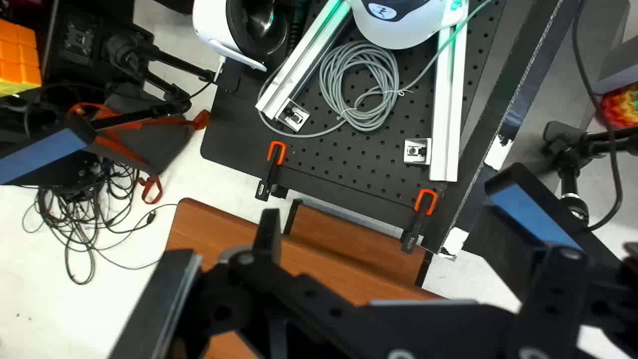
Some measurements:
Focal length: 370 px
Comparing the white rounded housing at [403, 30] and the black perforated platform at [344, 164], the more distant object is the black perforated platform.
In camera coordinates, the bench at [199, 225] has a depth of 0.684 metres.
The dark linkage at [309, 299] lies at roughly 0.088 metres from the camera.
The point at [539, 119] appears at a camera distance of 0.563 metres.
